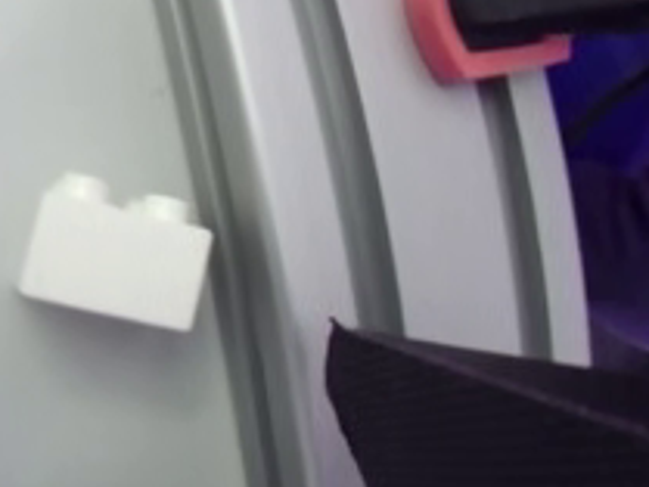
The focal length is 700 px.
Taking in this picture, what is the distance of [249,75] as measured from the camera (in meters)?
0.124

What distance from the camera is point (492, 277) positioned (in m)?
0.149

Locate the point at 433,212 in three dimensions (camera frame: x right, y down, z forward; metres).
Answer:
(0.022, -0.006, 0.142)

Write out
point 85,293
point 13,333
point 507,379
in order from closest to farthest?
point 507,379 → point 85,293 → point 13,333

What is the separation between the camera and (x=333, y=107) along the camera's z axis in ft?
0.460

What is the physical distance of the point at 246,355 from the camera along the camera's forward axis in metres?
0.150

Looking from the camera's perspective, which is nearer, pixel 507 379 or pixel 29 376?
pixel 507 379

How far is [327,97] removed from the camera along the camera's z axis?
0.140 m

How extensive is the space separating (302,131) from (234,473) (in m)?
0.085

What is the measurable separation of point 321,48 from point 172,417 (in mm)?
88

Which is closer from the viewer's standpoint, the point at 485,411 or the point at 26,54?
the point at 485,411

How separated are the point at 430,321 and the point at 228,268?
4.4 cm

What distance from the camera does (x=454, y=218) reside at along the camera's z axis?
144mm

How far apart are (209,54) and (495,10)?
0.058m

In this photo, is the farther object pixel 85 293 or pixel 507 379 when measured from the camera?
pixel 85 293

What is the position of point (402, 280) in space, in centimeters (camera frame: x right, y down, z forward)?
(1.5, 0.7, 13.8)

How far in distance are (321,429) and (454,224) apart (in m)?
0.048

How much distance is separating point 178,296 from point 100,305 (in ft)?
0.047

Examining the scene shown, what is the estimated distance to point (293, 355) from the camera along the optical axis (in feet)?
0.420

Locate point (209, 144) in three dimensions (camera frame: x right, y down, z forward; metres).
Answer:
(-0.024, -0.021, 0.146)

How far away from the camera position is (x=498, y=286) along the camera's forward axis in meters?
0.150

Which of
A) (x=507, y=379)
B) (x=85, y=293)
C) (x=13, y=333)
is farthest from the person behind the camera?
(x=13, y=333)

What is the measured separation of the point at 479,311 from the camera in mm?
147
